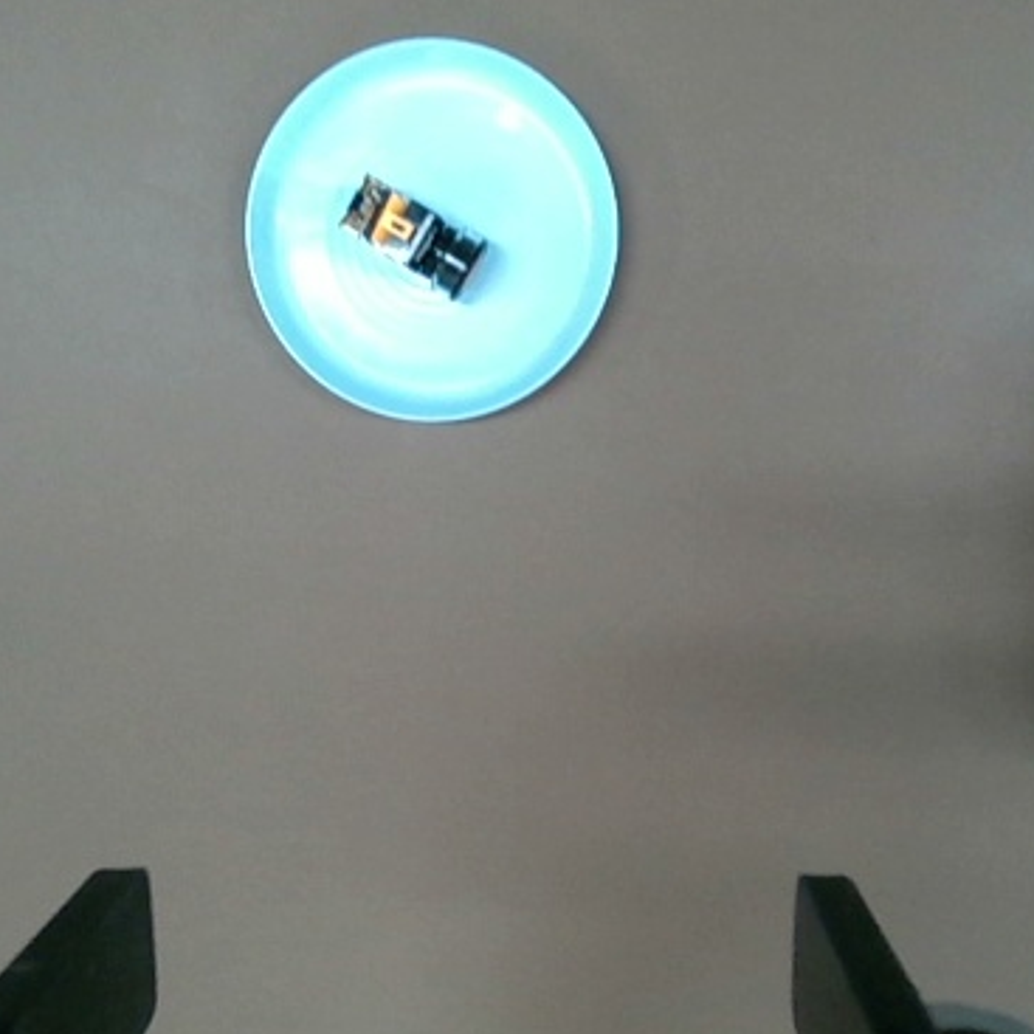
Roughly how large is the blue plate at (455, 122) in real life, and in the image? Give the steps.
True size: about 18.6 cm
Edges: (431, 40), (431, 421)
Size in pixels = 421 - 40 = 381 px
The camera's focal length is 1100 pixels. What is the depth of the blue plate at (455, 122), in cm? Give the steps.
Distance = focal length * true size / size in pixels = 1100 * 18.6 / 381 = 53.7 cm
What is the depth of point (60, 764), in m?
0.601
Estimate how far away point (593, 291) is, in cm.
54.8
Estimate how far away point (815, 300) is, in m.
0.558
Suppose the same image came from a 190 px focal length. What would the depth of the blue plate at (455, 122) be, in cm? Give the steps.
Distance = focal length * true size / size in pixels = 190 * 18.6 / 381 = 9.3 cm
